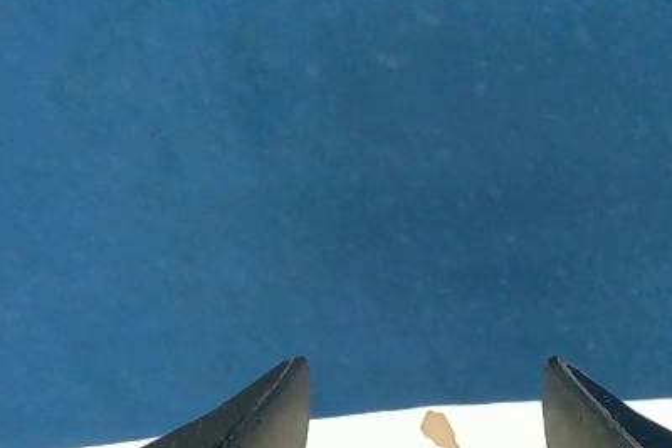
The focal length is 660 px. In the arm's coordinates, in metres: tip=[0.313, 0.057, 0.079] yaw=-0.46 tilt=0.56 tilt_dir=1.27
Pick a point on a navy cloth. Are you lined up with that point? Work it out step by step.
Navy cloth: at (425, 140)
Going straight down, the gripper lands at: (446, 286)
Gap right in the picture ≈ -0.007 m
Gap up in the picture ≈ 0.047 m
Picture right, in the arm's axes = (cos(yaw), sin(yaw)) = (cos(-0.46), sin(-0.46)) = (0.896, -0.444)
Picture up, in the arm's axes = (-sin(yaw), cos(yaw)) = (0.444, 0.896)
Move = gap right · picture right + gap up · picture up = -0.007 · (0.896, -0.444) + 0.047 · (0.444, 0.896) = (0.015, 0.045) m
Target = tip + move = (0.313, 0.057) + (0.015, 0.045) = (0.328, 0.102) m
Length of the move = √(0.015² + 0.045²) = 0.047 m
Lined up (within 0.02 m)? 0.047 ≥ 0.02, so no
